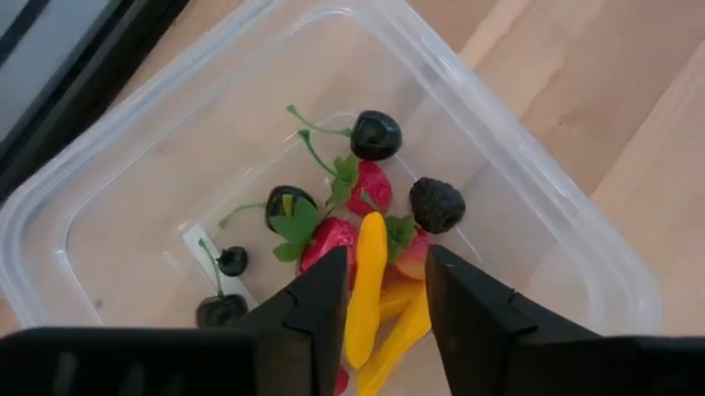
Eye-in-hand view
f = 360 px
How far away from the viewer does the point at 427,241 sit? about 6.3 in
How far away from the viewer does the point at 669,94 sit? about 6.9 in
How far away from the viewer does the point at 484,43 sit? about 7.4 in
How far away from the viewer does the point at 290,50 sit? about 7.8 in
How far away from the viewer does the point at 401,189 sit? about 7.2 in
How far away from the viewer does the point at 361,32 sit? about 7.7 in
